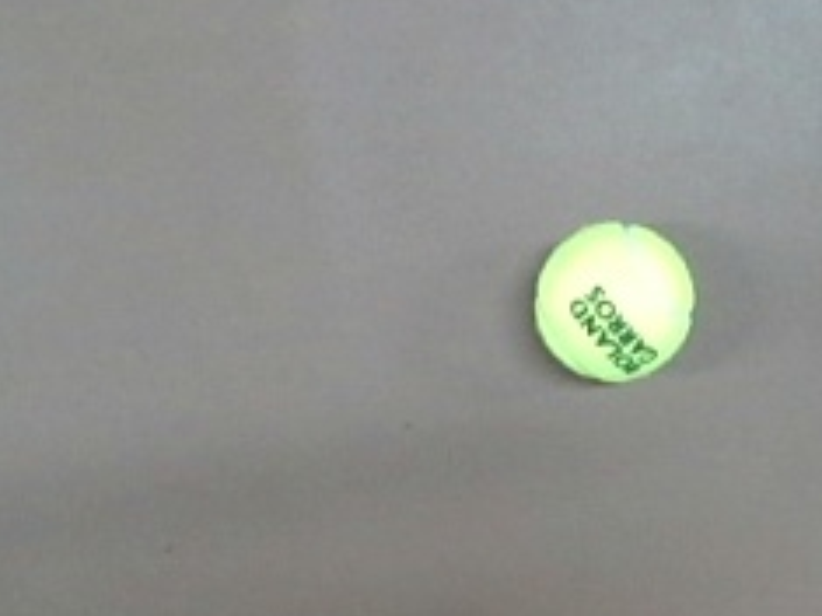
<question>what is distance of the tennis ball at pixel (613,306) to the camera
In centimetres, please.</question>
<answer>56.2 centimetres</answer>
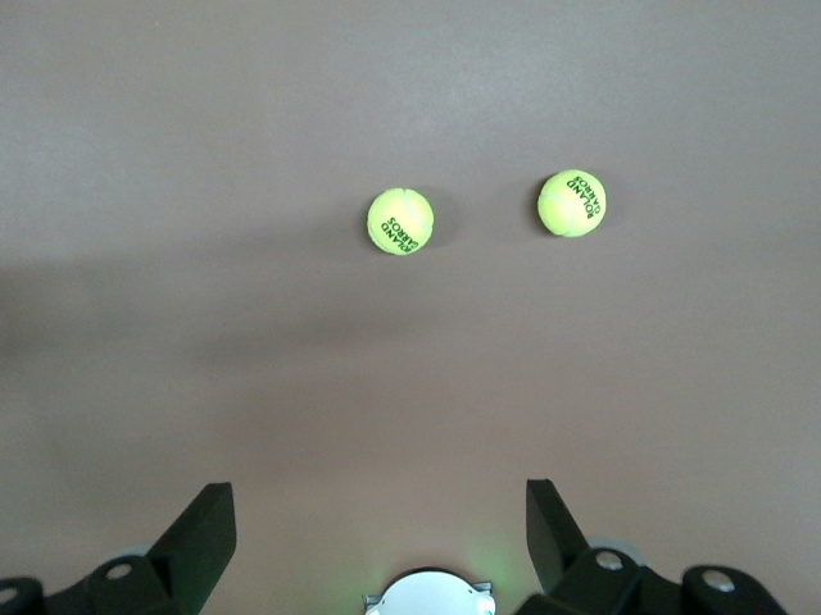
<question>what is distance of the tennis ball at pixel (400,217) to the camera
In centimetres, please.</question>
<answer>48.9 centimetres</answer>
